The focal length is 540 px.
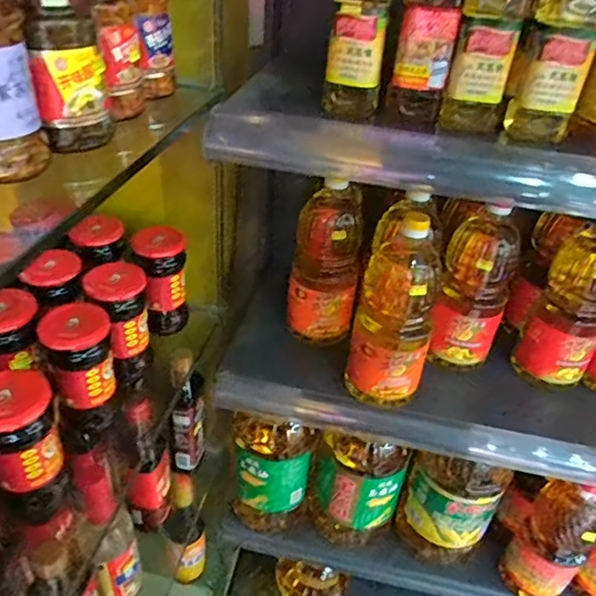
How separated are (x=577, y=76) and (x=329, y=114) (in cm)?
26.1

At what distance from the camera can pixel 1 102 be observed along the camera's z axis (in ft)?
1.131

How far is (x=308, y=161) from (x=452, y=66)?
0.607 feet

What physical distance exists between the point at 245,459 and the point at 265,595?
1.811 ft

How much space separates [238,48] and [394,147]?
530 mm

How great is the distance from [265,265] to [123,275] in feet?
1.523

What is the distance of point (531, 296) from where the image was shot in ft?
2.724

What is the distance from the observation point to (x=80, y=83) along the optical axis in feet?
1.309

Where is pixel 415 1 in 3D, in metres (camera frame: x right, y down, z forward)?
(0.119, -0.300, 0.548)

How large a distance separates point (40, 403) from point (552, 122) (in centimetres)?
56.1

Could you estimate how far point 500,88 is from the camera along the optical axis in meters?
0.578

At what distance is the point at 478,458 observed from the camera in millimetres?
759

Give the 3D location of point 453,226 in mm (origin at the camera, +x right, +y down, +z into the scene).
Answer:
(231, -107, 805)

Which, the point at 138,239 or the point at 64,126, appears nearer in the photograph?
the point at 64,126

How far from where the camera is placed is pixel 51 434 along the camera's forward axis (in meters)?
0.479

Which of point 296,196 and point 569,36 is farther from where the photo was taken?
point 296,196

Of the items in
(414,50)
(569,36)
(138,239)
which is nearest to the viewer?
(569,36)

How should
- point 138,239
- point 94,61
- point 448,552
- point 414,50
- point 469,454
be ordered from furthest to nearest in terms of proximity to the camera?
point 448,552, point 469,454, point 138,239, point 414,50, point 94,61

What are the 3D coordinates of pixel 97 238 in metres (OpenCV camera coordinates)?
(-0.252, -0.075, 0.679)

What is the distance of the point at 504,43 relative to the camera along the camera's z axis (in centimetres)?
54.1

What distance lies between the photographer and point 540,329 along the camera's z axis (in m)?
0.762

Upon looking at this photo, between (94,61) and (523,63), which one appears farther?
(523,63)

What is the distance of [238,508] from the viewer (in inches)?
40.06
